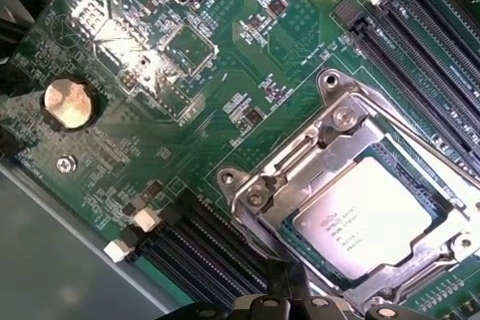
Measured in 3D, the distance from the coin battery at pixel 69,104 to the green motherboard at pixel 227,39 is 68 millimeters.
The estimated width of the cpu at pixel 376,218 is 43 millimeters.
